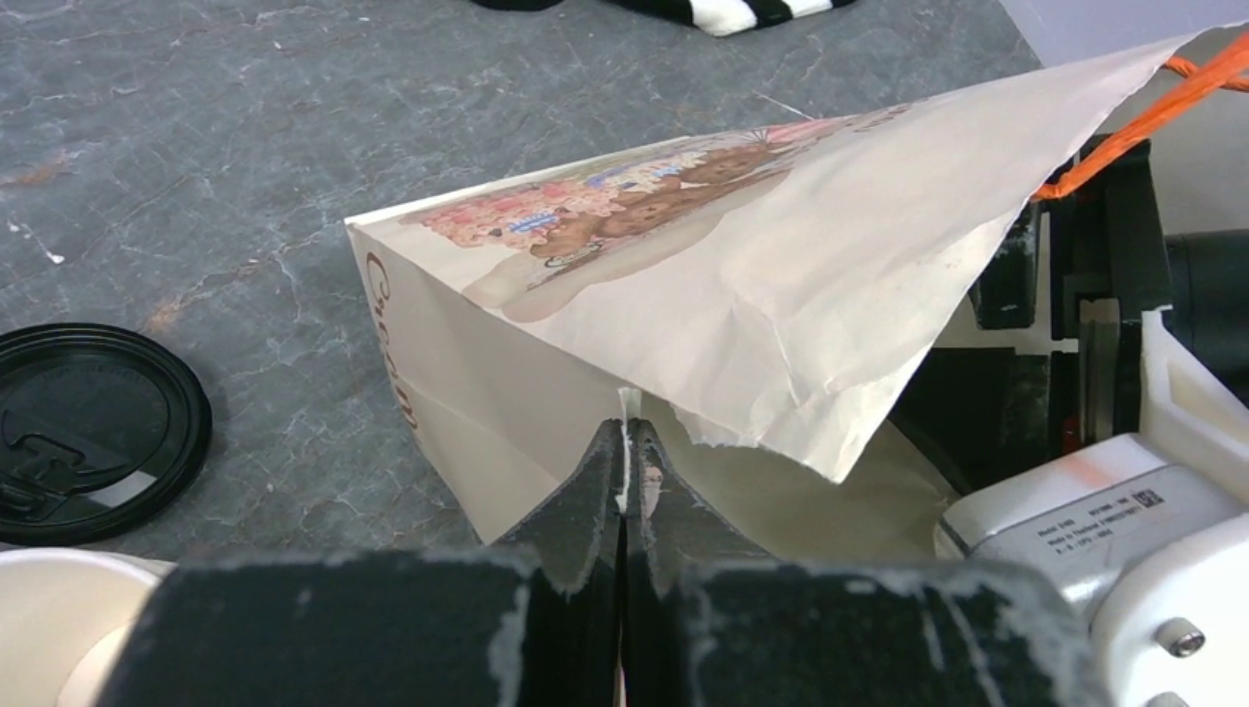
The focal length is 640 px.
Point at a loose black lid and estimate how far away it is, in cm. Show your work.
Pixel: (89, 432)
Edges: (106, 326), (106, 538)
Apparent span = 538 - 326 = 212 px
True span ≈ 9.3 cm
Depth = focal length · true span / apparent span = 640 · 9.3 / 212 = 28.1 cm
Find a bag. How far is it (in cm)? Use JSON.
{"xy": [707, 280], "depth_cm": 14.1}
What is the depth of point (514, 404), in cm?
19.4
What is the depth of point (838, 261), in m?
0.127
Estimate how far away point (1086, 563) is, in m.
0.095
